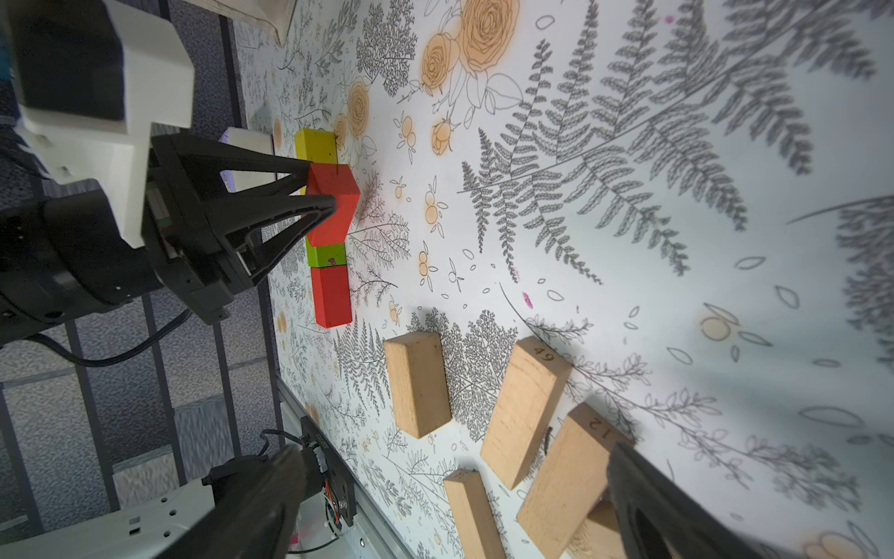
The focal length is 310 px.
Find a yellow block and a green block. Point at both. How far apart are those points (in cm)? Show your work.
Yellow block: pixel (314, 142), depth ≈ 29.3 cm
Green block: pixel (324, 257), depth ≈ 31.0 cm
Gap in the image plane ≈ 9.9 cm
Depth gap = 31.0 − 29.3 = 1.7 cm
Straight-line distance = √(gap in the image plane² + depth gap²) = √(9.9² + 1.7²) = 10.0 cm
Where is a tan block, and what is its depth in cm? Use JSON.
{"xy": [538, 371], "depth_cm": 14.2}
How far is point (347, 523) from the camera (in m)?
0.42
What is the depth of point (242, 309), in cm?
64.7
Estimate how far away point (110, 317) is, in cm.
52.3
